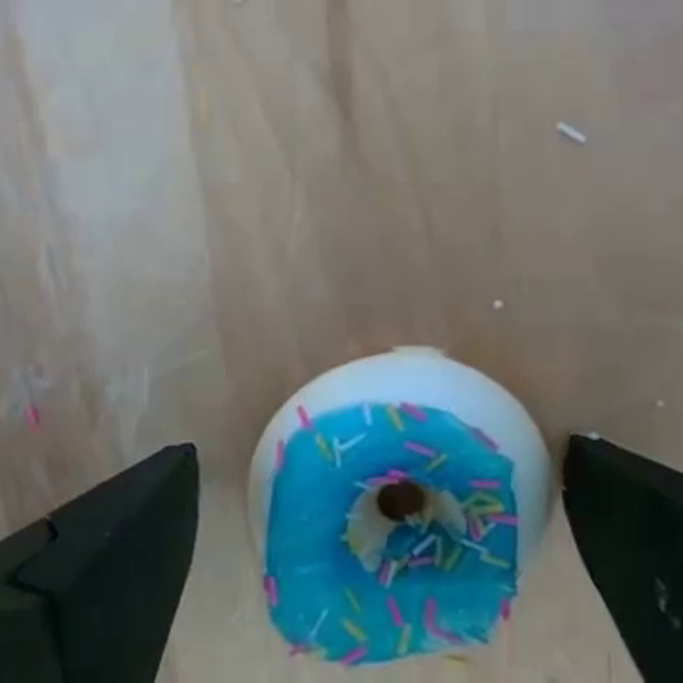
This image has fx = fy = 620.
How long is a straight line from the fingertips to the tiny blue donut near [397, 513]?
0.7 in
